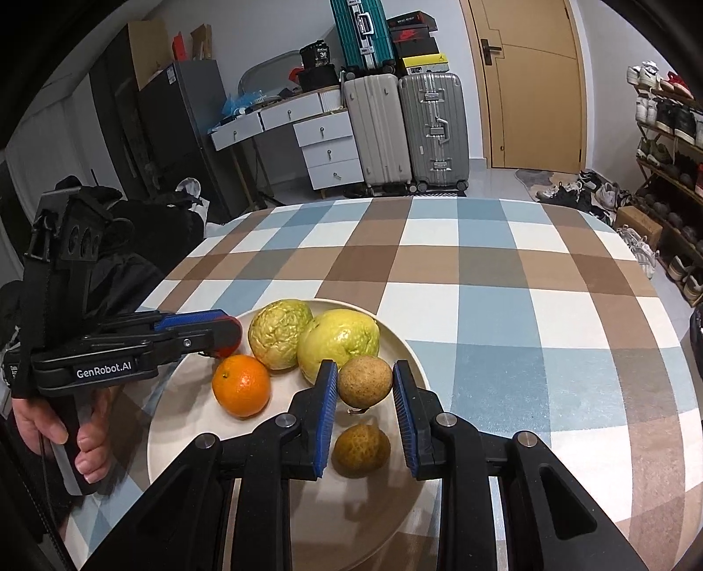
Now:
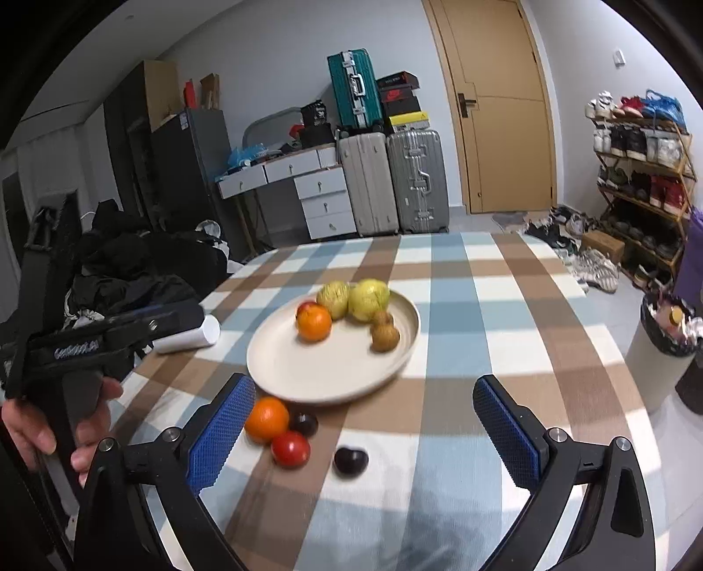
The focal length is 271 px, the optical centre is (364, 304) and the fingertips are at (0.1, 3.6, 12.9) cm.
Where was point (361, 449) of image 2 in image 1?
out of view
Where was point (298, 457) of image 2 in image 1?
out of view
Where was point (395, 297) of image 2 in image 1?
[387, 346]
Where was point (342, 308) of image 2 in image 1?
[288, 358]
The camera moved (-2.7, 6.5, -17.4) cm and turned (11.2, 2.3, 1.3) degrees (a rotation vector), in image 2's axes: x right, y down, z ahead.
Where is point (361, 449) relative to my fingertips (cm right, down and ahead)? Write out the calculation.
Same point in image 1: out of view, so can't triangulate
Depth ≈ 18.0 cm
Right of the camera ≈ -0.3 cm
Down from the camera ≈ 10.7 cm
From the fingertips = (right, down, depth) − fingertips = (-0.3, 10.7, 18.0) − (0.1, 3.6, 12.9) = (-0.4, 7.1, 5.1) cm
Between the fingers? no
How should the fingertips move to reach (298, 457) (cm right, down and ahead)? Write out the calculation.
Same point in image 1: out of view, so can't triangulate
Depth ≈ 17.7 cm
Right of the camera ≈ -5.0 cm
Down from the camera ≈ 11.5 cm
From the fingertips = (right, down, depth) − fingertips = (-5.0, 11.5, 17.7) − (0.1, 3.6, 12.9) = (-5.1, 7.9, 4.8) cm
Between the fingers? no
